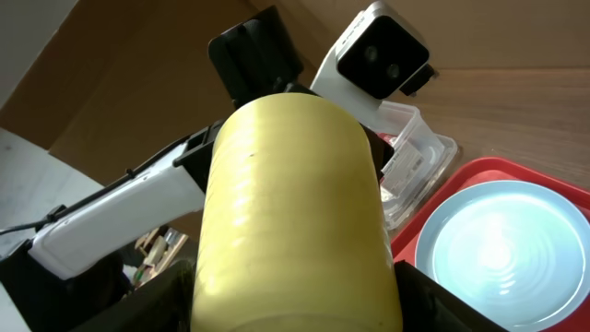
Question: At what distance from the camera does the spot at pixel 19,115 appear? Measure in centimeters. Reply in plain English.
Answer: Relative to the camera, the spot at pixel 19,115 sits at a depth of 65.4 cm.

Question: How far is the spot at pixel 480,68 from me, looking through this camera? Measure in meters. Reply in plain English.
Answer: The z-distance from the camera to the spot at pixel 480,68 is 0.550 m.

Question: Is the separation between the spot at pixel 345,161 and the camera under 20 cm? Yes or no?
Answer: Yes

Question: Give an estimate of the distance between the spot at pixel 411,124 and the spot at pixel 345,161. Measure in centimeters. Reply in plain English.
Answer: Straight-line distance, the spot at pixel 411,124 to the spot at pixel 345,161: 39.5 cm.

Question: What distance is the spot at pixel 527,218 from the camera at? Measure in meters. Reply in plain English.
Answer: The camera is separated from the spot at pixel 527,218 by 0.342 m.

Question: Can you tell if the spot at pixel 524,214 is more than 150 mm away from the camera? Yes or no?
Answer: Yes

